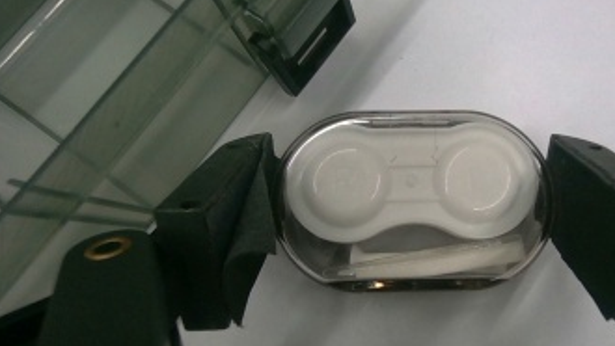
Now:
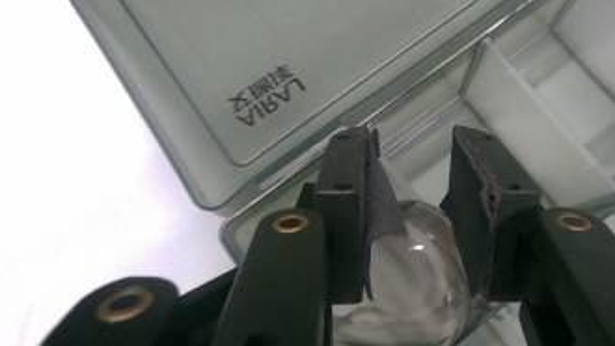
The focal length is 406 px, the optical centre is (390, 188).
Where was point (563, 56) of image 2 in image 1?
out of view
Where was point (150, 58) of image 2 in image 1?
out of view
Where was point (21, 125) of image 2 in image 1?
out of view
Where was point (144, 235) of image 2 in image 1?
out of view
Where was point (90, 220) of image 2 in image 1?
out of view
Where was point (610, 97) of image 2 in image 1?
out of view
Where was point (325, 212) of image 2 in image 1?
on the gripper
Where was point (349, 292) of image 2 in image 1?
on the gripper
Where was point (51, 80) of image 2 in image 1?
out of view
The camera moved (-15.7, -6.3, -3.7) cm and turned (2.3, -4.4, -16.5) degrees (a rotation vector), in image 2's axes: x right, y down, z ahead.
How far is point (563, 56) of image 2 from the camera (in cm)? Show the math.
Same point in image 1: out of view, so can't triangulate
Depth ~ 16.6 cm
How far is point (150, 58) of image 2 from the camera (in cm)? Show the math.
Same point in image 1: out of view, so can't triangulate
Depth ~ 16.7 cm
